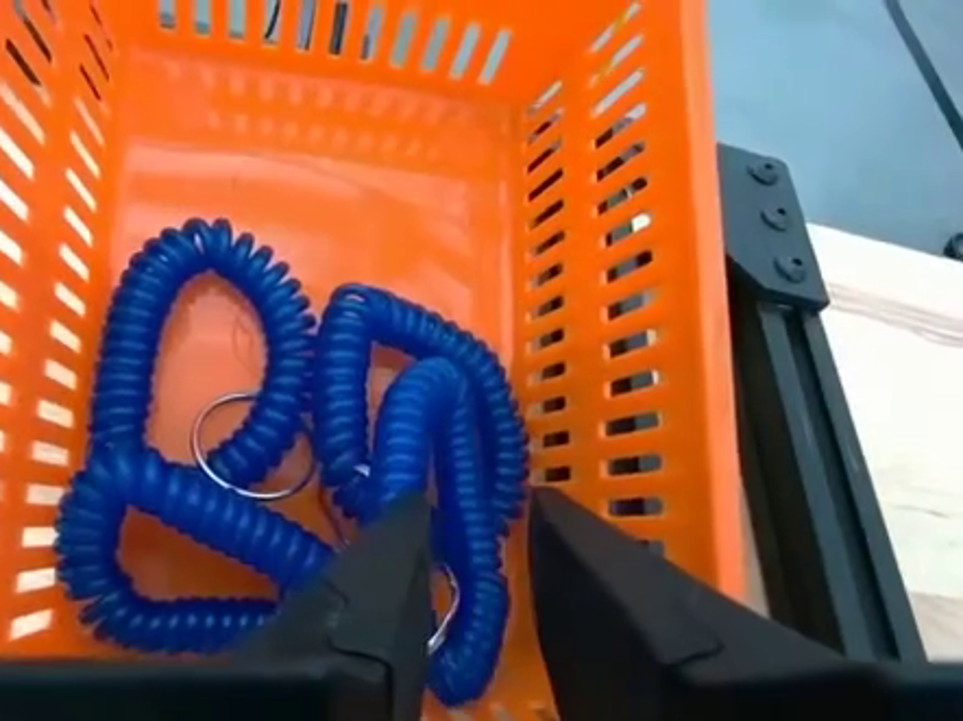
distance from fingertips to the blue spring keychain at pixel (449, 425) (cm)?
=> 4.5
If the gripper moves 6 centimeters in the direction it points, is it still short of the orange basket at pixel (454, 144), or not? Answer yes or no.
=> Yes
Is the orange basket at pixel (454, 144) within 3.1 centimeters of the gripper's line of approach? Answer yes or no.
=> No
